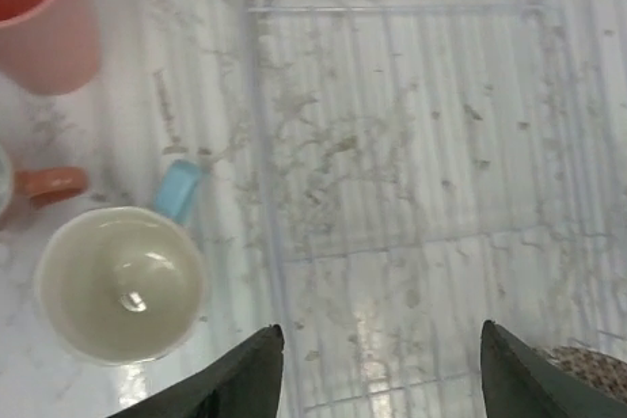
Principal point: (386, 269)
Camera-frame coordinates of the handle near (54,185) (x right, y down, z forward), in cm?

-18.9, -4.8, 30.1

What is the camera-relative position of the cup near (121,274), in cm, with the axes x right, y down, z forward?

-15.1, 0.3, 30.2

